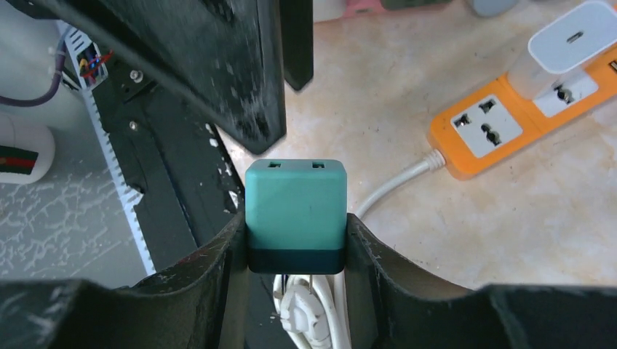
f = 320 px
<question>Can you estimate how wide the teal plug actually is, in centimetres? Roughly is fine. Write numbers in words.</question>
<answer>four centimetres</answer>
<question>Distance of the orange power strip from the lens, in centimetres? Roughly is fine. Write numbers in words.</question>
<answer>twenty-one centimetres</answer>
